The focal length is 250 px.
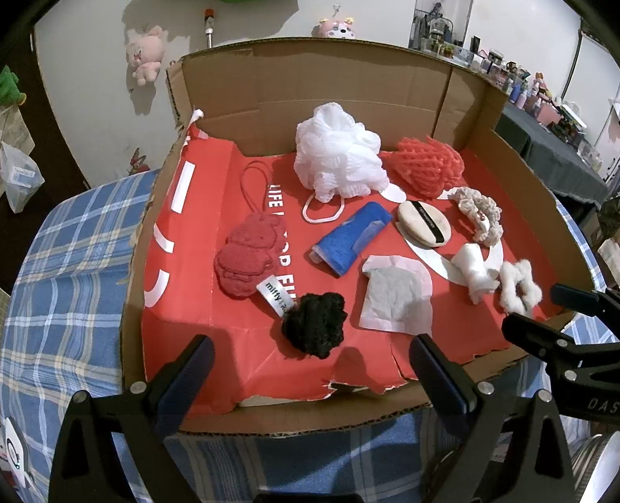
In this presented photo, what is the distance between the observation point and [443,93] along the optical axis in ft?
0.697

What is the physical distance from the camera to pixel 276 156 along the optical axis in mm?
268

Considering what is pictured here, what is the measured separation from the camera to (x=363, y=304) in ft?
0.509

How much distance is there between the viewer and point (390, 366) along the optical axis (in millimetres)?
136

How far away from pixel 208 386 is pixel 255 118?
243mm

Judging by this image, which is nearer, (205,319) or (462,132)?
(205,319)

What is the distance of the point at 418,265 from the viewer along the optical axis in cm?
17.9

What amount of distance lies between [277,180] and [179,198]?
10.4cm

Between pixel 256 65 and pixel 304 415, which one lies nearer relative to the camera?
pixel 304 415

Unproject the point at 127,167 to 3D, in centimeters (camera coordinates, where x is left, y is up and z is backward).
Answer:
(99.7, 48.4, -101.3)

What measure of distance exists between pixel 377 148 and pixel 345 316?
0.155 meters

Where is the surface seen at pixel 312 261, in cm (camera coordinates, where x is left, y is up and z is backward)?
(-0.2, -0.7, -18.6)

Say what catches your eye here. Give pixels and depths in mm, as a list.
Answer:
- black woolly scrunchie [314, 323]: 122 mm

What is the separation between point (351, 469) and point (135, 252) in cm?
18.1

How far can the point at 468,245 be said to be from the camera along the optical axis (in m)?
0.171

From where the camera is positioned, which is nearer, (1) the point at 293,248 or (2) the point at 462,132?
(1) the point at 293,248

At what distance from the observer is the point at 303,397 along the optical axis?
0.113 metres

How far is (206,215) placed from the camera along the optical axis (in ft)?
0.591
